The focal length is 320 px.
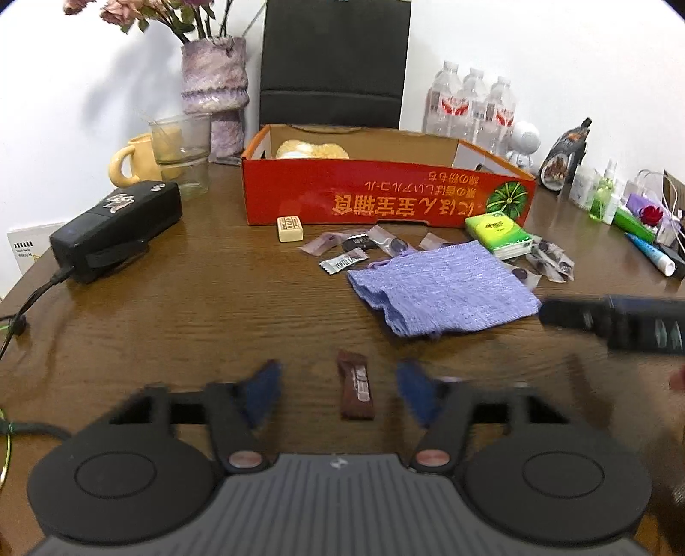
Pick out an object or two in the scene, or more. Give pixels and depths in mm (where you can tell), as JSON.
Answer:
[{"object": "vase", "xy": [213, 89], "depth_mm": 439}, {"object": "folded purple cloth", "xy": [445, 288], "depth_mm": 226}, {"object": "yellow mug", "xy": [132, 164], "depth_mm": 396}, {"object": "brown snack packet", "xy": [356, 385], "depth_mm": 162}, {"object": "green tissue pack", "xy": [498, 231], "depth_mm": 289}, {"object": "glass", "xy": [182, 147]}]

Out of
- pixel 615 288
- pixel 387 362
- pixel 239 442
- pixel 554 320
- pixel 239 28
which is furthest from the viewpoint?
pixel 239 28

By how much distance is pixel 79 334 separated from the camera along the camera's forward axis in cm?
17.2

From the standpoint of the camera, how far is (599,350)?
19.1cm

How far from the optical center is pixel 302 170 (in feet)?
0.904

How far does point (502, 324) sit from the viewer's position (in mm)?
212

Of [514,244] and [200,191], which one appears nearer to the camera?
[514,244]

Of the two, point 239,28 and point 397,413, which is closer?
point 397,413

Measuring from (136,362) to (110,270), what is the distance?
12.7 cm

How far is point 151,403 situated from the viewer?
0.256 feet

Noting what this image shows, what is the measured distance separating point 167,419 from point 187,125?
0.357 m

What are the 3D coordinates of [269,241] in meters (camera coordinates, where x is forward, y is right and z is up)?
(0.285, -0.066, 0.043)

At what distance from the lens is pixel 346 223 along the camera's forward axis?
0.317 meters

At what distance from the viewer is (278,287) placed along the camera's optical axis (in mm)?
231

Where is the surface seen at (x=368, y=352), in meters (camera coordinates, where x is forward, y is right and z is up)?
(0.187, 0.016, -0.038)

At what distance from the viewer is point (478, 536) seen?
0.120 feet

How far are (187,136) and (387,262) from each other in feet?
0.913

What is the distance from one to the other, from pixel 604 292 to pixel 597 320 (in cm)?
21.4
